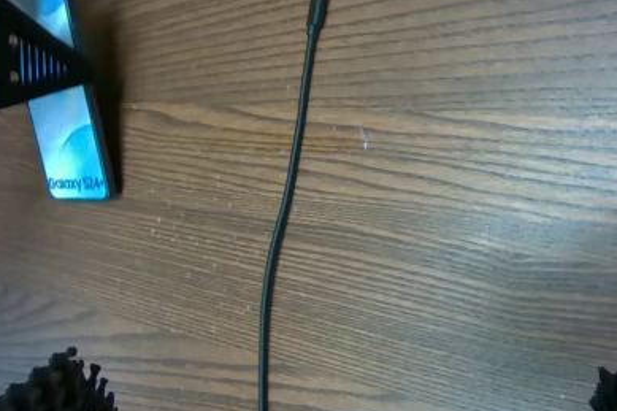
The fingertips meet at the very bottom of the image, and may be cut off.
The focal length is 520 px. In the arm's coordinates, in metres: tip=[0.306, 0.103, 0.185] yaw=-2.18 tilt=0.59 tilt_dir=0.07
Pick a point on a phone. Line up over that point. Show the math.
Phone: at (65, 111)
Going straight down, the gripper lands at: (503, 277)
Error right in the picture ≈ -0.301 m
Error up in the picture ≈ 0.106 m
Picture right, in the arm's axes = (cos(yaw), sin(yaw)) = (cos(-2.18), sin(-2.18)) = (-0.572, -0.820)
Picture up, in the arm's axes = (-sin(yaw), cos(yaw)) = (0.820, -0.572)
Move = error right * picture right + error up * picture up = -0.301 * (-0.572, -0.820) + 0.106 * (0.820, -0.572) = (0.259, 0.186) m
New position = tip + move = (0.306, 0.103) + (0.259, 0.186) = (0.565, 0.289) m
Distance to move = sqrt(0.259^2 + 0.186^2) = 0.319 m
Lined up before moving (within 0.02 m)? 0.319 >= 0.02, so no
